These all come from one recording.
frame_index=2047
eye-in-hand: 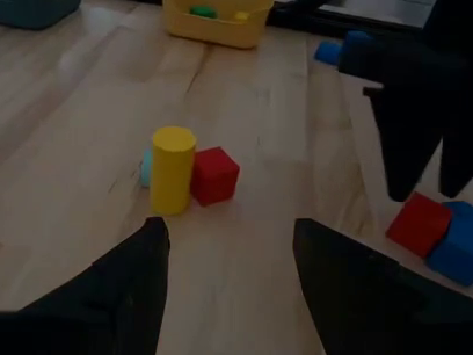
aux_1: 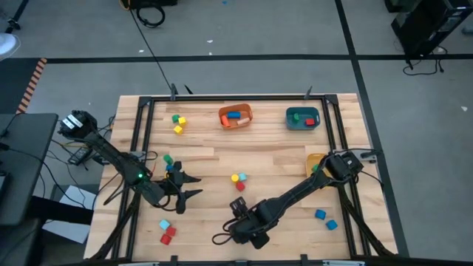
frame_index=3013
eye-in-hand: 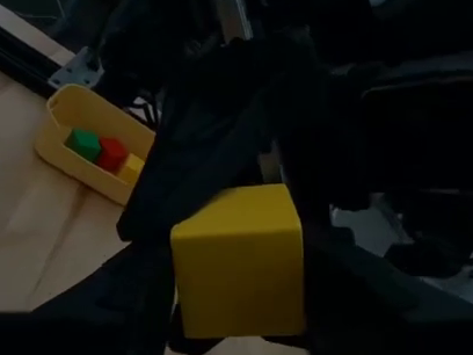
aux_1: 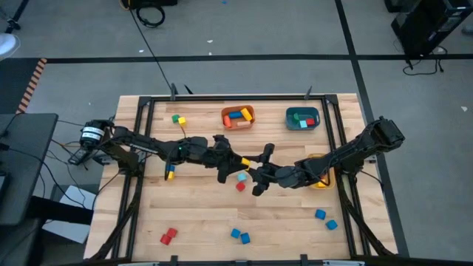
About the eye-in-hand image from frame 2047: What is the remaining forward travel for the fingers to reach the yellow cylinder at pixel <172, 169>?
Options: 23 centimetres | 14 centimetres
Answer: 14 centimetres
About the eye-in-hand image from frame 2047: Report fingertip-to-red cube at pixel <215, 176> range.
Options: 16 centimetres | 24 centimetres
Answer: 16 centimetres
